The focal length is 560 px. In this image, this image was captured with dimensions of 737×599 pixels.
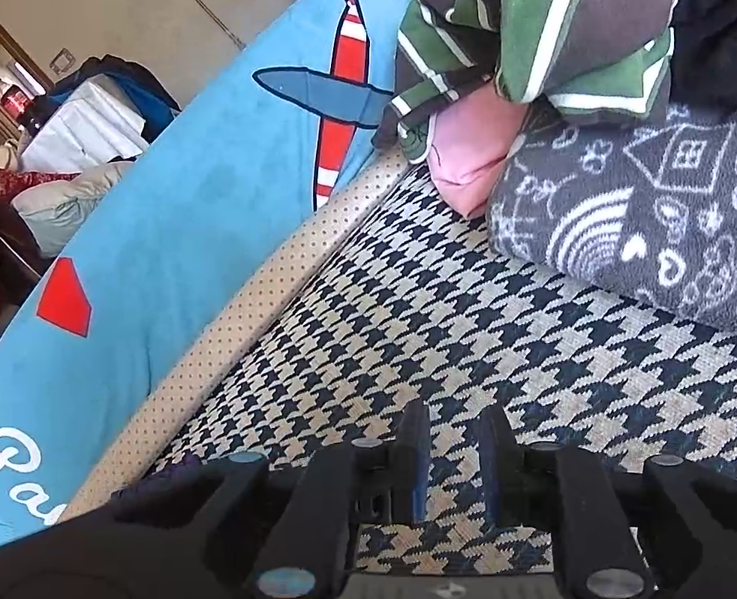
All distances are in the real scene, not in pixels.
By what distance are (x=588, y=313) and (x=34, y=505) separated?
0.537 metres

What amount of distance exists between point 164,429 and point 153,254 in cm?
15.3

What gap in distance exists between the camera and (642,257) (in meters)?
0.214

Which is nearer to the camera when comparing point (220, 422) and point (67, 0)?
point (220, 422)

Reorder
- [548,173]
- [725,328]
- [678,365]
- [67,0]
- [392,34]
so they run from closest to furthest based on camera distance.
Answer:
[725,328], [678,365], [548,173], [392,34], [67,0]

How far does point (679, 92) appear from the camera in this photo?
0.212m

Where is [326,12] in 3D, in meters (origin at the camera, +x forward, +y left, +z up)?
(0.481, 0.047, 0.270)

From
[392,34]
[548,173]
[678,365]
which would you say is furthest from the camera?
[392,34]

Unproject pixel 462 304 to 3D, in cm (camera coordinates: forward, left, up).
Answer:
(32.9, -5.6, -0.3)

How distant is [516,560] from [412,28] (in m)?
0.368

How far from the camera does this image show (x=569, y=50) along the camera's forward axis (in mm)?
186

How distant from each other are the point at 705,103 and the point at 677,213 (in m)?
0.057

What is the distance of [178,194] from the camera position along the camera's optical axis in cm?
47.3

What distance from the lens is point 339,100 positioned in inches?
19.31

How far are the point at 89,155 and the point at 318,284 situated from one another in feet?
4.659

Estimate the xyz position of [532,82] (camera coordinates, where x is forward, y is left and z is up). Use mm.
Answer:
(203, -63, 86)

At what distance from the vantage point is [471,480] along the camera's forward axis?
25.4 cm

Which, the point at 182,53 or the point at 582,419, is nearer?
the point at 582,419

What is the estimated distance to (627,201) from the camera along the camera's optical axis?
0.730ft

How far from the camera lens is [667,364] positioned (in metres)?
0.217

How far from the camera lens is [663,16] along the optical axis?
17.3 cm

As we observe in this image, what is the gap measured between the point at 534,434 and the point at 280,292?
28.2cm

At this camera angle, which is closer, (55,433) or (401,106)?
(401,106)
